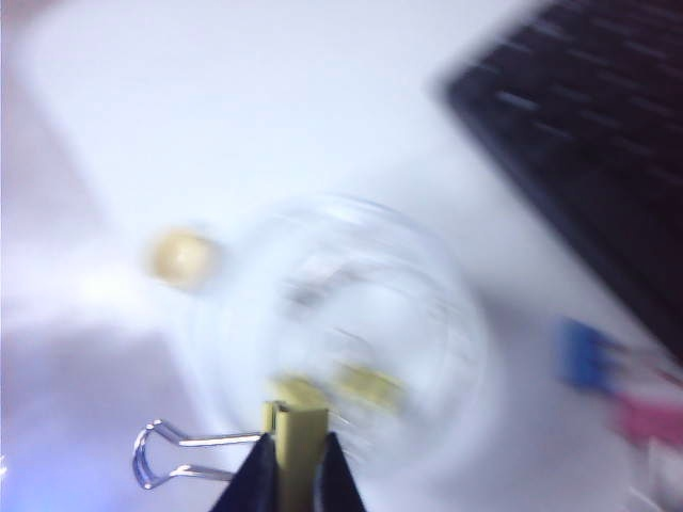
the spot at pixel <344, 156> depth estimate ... 27.7 cm.
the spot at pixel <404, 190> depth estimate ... 26.1 cm.
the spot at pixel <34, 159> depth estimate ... 37.4 cm.
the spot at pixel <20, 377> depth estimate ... 32.3 cm.
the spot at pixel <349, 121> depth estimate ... 28.6 cm.
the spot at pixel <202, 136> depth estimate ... 30.5 cm.
